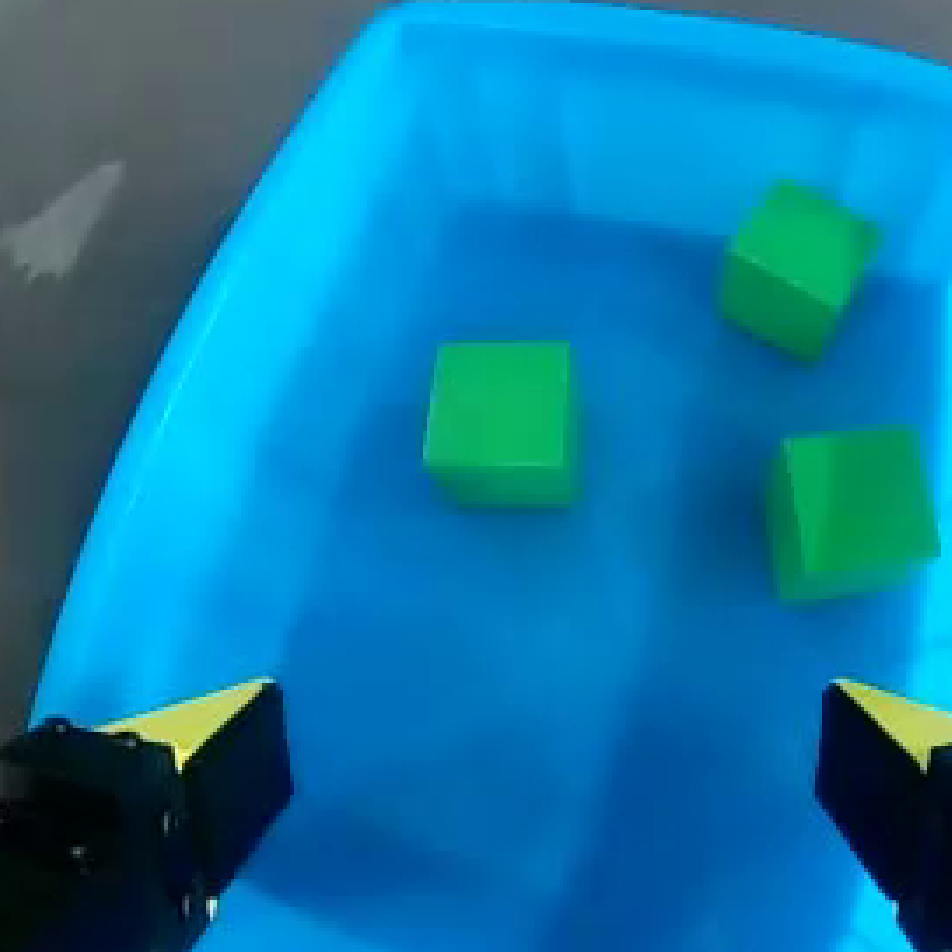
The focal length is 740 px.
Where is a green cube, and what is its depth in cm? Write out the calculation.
Position in the image: (505, 407)
Edges: (428, 425), (575, 425)
Apparent span = 575 - 428 = 147 px
True span ~ 3.1 cm
Distance from the camera = focal length * true span / apparent span = 740 * 3.1 / 147 = 15.6 cm
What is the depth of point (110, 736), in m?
0.070
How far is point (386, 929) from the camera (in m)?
0.141
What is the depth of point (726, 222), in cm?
19.3
